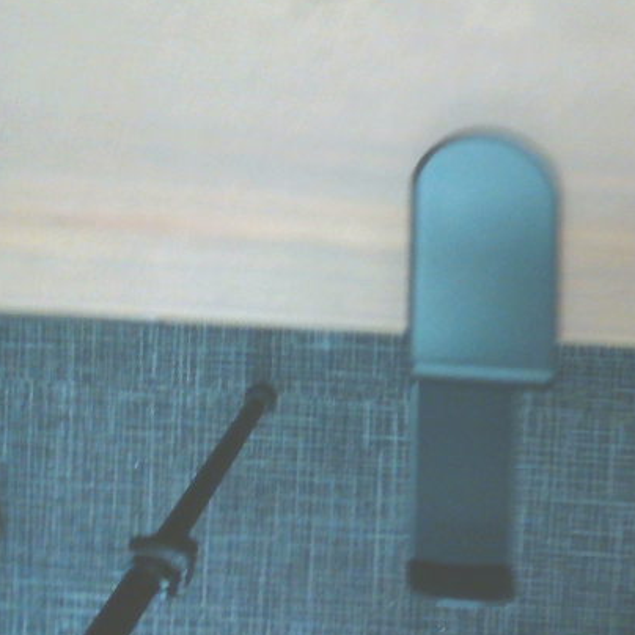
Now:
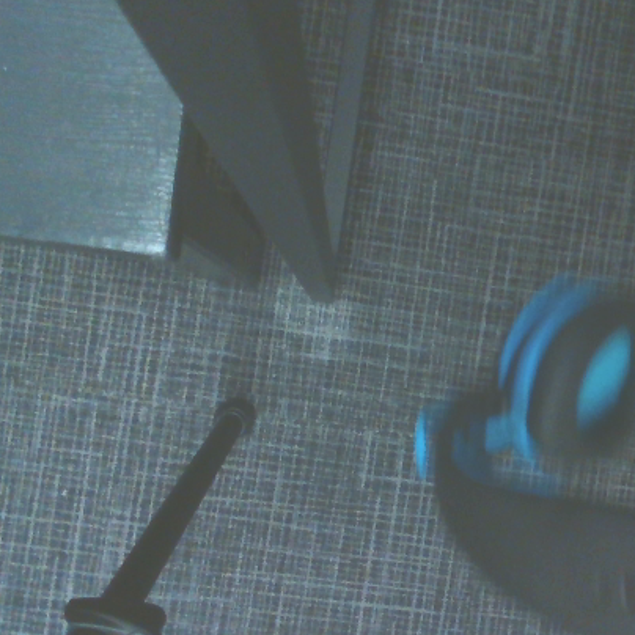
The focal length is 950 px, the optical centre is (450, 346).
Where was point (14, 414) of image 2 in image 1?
[92, 408]
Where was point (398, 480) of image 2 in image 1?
[395, 438]
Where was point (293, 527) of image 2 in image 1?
[315, 480]
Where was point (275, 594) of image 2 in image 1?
[308, 532]
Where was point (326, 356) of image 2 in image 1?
[326, 345]
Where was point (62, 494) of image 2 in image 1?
[134, 466]
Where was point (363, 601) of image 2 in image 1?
[377, 533]
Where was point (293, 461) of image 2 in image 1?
[309, 429]
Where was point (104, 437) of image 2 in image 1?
[162, 421]
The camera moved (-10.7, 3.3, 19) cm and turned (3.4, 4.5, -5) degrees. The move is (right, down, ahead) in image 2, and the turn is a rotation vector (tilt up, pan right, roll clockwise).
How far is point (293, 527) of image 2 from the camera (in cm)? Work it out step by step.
Match in image 1: (315, 480)
Lens distortion: small
Without the rotation = (315, 480) rotated by (-3.4, -4.5, 5) degrees = (222, 525)
Disparity in x = 222 − 293 = -71 px
Pixels from centre = 222 − 450 = -228 px
Depth = (focal length × move right − pixels from centre × move ahead) / disparity = (950 × (-10.7) − (-228) × 19) / (-71) = (-10165 − (-4332)) / (-71) = -5833 / (-71) = 82.2 cm
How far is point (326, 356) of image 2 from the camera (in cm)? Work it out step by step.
Match in image 1: (326, 345)
Lens distortion: small
Without the rotation = (326, 345) rotated by (-3.4, -4.5, 5) degrees = (247, 387)
Disparity in x = 247 − 326 = -79 px
Pixels from centre = 247 − 450 = -203 px
Depth = (focal length × move right − pixels from centre × move ahead) / disparity = (950 × (-10.7) − (-203) × 19) / (-79) = (-10165 − (-3857)) / (-79) = -6308 / (-79) = 79.8 cm
